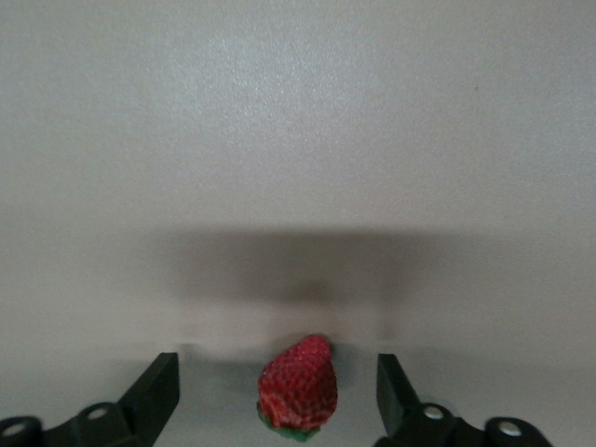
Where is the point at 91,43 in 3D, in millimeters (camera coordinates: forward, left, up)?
(140, 82, 72)

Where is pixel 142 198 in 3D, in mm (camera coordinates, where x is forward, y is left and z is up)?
(148, 65, 12)

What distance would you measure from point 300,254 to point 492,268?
81 mm

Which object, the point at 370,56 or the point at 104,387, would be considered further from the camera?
the point at 104,387

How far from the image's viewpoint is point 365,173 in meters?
0.146

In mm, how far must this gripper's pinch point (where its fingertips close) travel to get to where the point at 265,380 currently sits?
26

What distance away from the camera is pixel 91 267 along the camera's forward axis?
0.153m

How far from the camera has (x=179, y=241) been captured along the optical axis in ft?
0.494

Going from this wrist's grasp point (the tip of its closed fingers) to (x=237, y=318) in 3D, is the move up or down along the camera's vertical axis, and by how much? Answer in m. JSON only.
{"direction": "up", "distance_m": 0.023}

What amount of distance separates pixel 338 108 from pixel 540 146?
0.083 metres

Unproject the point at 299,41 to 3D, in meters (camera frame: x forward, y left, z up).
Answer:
(0.139, 0.001, 0.072)

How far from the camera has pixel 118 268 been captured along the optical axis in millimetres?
153

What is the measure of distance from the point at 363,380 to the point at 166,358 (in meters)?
0.084

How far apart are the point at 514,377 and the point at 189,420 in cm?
14.6

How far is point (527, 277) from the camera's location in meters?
0.151

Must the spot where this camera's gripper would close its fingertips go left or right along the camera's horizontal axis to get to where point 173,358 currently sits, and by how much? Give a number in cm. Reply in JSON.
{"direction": "left", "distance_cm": 4.1}

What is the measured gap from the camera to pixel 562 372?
0.514ft

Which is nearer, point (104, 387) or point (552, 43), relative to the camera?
point (552, 43)

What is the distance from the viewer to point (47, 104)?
0.143 meters

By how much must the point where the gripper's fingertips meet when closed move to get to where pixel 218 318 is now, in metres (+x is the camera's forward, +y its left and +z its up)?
(-0.009, 0.025, 0.023)

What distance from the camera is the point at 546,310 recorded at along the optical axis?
0.153m

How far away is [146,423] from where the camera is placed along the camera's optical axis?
0.121 m

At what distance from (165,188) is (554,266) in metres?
0.165

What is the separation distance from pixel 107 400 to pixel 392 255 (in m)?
0.142
